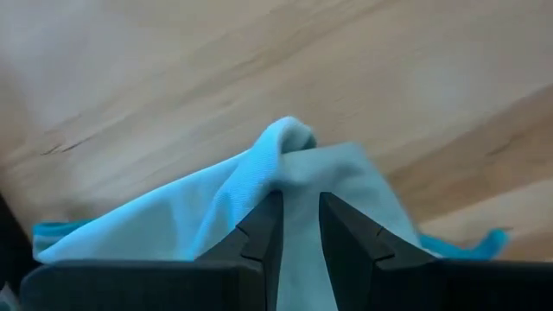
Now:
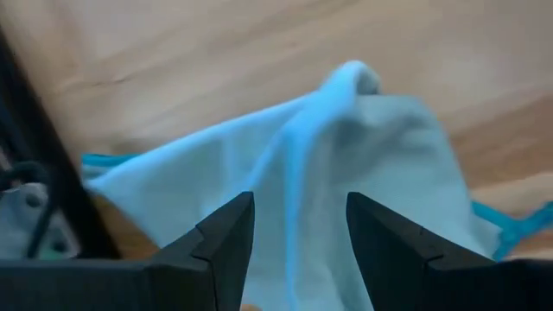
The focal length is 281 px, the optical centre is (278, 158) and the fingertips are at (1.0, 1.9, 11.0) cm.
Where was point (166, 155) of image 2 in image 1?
[115, 220]
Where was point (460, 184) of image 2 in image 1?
[405, 220]
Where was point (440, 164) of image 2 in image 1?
[382, 205]
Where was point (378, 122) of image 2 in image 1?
[309, 177]
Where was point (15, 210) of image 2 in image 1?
out of view
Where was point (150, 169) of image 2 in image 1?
[103, 234]
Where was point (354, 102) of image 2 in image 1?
[280, 162]
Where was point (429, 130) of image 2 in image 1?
[366, 175]
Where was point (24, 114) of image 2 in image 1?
out of view
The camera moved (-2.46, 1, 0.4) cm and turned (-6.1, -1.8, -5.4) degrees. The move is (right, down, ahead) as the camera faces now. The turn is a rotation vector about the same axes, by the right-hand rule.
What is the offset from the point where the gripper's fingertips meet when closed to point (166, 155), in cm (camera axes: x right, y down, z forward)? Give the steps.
In image 1: (115, 220)
Lens distortion: small
Without the rotation = (115, 220) rotated by (6.1, 1.8, 5.4) degrees = (125, 174)
Parallax in x = 125 - 166 = -41 px
Pixels from centre = 125 - 278 = -153 px
Depth = (focal length * move right - pixels from centre * move ahead) / parallax = (281 * (-2.46) - (-153) * 0.4) / (-41) = (-691.26 - (-61.2)) / (-41) = -630.06 / (-41) = 15.4 cm
Right of the camera = (x - centre x) * depth / focal length = (166 - 278) * 15.4 / 281 = -6.1 cm
Down from the camera = (y - centre y) * depth / focal length = (155 - 158) * 15.4 / 281 = -0.2 cm
Offset = (right, down, depth) - fingertips = (-6.1, -0.2, 15.4) - (1.0, 1.9, 11.0) = (-7.1, -2.1, 4.4) cm
Between the fingers? no
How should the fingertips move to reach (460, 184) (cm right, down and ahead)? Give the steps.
In image 1: (405, 220)
Lens distortion: small
Without the rotation = (405, 220) rotated by (6.1, 1.8, 5.4) degrees = (408, 202)
Parallax in x = 408 - 460 = -52 px
Pixels from centre = 408 - 278 = 130 px
Depth = (focal length * move right - pixels from centre * move ahead) / parallax = (281 * (-2.46) - 130 * 0.4) / (-52) = (-691.26 - 52) / (-52) = -743.26 / (-52) = 14.3 cm
Right of the camera ~ 9.4 cm
Down from the camera ~ 1.4 cm
Offset = (right, down, depth) - fingertips = (9.4, 1.4, 14.3) - (1.0, 1.9, 11.0) = (8.4, -0.5, 3.3) cm
Between the fingers? no
